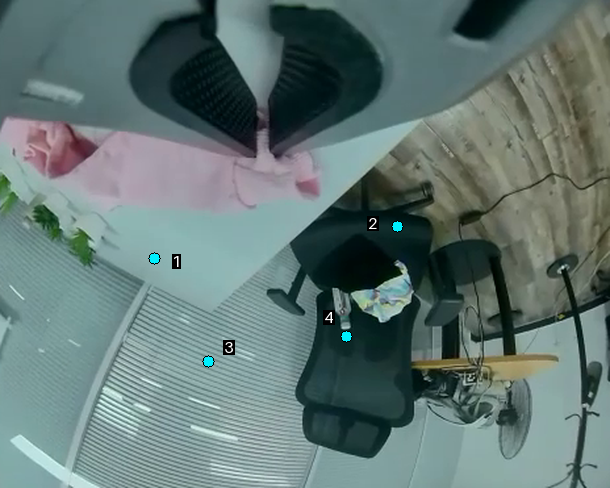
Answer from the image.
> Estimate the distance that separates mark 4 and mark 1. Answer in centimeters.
81.4
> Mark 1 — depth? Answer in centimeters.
37.7
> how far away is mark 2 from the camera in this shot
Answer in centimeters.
60.4
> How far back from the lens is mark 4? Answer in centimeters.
85.1
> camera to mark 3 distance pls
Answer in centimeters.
71.4
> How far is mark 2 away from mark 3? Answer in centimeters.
90.2
